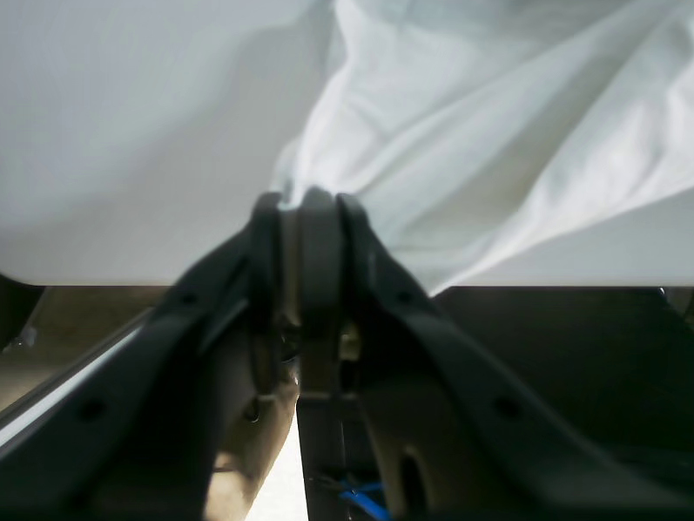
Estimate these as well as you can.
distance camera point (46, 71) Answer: Approx. 0.178 m
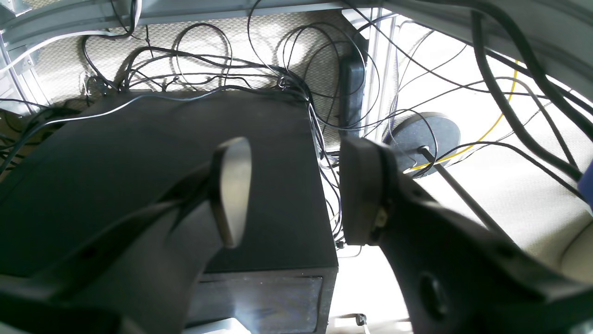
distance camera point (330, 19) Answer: Approx. 0.535 m
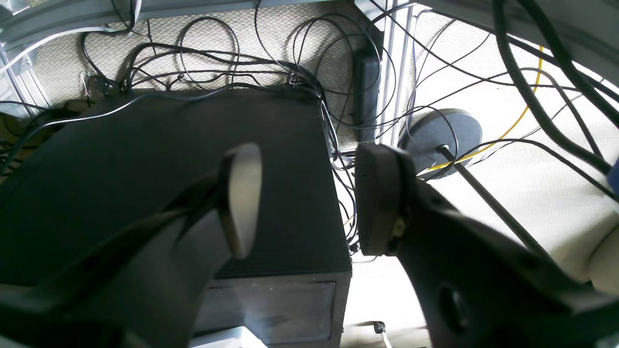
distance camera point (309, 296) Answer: Approx. 0.264 m
